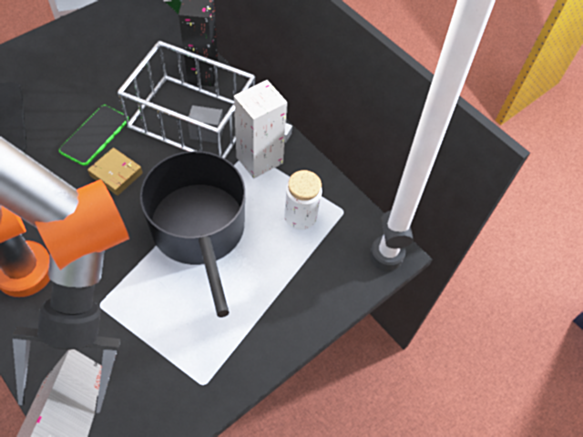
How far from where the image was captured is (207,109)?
134.3 centimetres

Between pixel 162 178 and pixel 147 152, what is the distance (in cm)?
14.5

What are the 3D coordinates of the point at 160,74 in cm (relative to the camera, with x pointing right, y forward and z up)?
(-31.6, 147.7, 35.0)

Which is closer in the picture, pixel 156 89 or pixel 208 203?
pixel 208 203

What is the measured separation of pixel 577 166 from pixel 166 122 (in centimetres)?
174.6

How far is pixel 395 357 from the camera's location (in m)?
1.97

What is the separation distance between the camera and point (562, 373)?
1.97 meters

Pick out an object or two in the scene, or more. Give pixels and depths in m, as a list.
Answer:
- pot (194, 210): 1.277 m
- phone (93, 135): 1.361 m
- box (199, 39): 1.341 m
- jar (302, 199): 1.172 m

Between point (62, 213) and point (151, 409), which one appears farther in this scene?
point (151, 409)

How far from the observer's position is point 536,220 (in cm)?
227.4

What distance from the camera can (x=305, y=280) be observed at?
1211 millimetres

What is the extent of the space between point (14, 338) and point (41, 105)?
2.595 feet

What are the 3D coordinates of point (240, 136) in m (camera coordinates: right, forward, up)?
(-0.105, 1.266, 0.171)

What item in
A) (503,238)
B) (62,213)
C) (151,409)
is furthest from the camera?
(503,238)

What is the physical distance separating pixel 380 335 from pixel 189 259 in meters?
1.00

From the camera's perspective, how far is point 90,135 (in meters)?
1.36

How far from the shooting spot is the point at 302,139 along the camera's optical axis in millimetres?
1395

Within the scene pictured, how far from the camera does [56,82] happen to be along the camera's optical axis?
144.7cm
